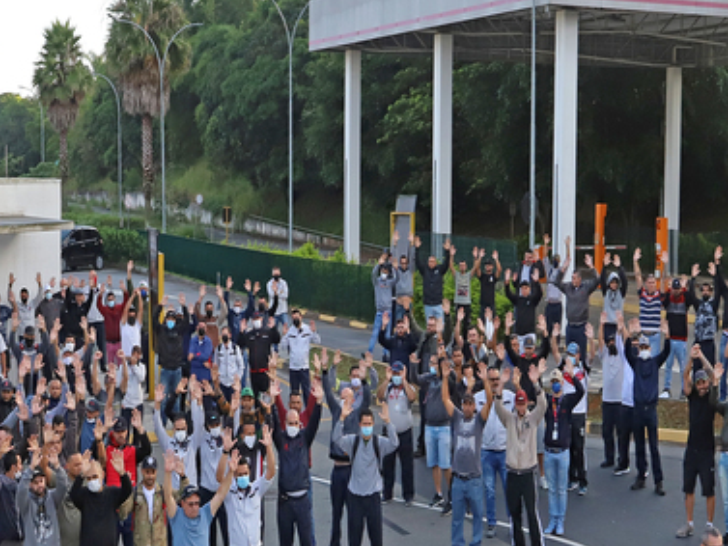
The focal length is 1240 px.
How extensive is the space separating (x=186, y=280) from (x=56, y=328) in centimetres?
2243

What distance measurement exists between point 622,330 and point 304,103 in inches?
1692

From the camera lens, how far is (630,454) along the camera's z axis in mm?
17248

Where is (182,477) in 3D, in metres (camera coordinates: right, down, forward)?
(-1.59, 1.79, 10.84)

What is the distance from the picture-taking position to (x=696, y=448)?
515 inches

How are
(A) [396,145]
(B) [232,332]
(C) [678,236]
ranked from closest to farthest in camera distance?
(B) [232,332]
(C) [678,236]
(A) [396,145]

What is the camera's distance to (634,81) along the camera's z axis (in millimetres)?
41876

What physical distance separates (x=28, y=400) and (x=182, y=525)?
15.9ft

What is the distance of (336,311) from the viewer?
3083 cm

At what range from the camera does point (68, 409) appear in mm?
13950

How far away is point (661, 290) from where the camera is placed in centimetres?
1883

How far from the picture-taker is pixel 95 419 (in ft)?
45.5

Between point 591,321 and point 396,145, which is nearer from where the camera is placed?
point 591,321

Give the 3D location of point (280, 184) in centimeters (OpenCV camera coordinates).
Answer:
(-409, -438, 6113)

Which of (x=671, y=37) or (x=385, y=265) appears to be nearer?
(x=385, y=265)

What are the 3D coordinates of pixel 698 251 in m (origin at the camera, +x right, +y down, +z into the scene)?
(10.53, -0.67, 38.87)

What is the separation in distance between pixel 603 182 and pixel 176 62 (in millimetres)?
22178

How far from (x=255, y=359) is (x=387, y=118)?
1123 inches

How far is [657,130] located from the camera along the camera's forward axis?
4242 centimetres

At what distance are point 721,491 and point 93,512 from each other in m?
7.21

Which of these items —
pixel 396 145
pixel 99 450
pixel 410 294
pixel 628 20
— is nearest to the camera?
pixel 99 450

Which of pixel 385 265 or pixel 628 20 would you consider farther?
pixel 628 20

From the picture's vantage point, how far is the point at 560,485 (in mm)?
13281
